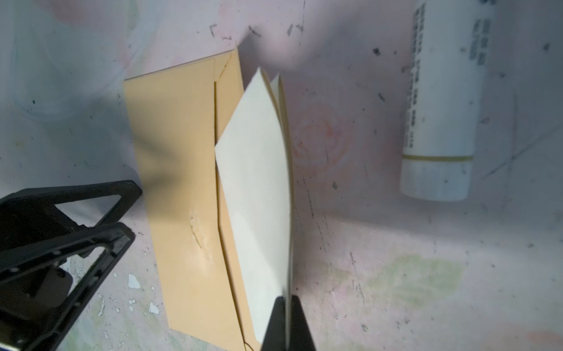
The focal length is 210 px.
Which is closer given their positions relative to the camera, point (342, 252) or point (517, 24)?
point (517, 24)

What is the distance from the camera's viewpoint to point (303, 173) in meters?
0.130

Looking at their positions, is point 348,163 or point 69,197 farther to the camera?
point 69,197

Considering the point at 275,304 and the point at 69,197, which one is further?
the point at 69,197

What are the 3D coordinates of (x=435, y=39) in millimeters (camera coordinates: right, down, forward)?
(55, -45, 77)

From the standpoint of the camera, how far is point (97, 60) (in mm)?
189

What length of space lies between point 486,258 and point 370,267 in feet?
0.178

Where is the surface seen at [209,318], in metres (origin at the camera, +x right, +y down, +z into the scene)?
(-0.064, 0.121, 0.184)

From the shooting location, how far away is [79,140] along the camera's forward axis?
0.220 meters

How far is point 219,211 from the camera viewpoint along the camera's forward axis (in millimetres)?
158

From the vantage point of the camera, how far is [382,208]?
115 millimetres

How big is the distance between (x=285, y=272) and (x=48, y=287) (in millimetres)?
181

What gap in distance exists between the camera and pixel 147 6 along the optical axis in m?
0.158

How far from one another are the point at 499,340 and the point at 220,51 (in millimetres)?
218

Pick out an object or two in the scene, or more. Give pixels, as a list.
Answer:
- folded letter [255,185]

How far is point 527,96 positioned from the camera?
86 millimetres

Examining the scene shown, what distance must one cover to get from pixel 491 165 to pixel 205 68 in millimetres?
166

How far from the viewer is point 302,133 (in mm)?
126
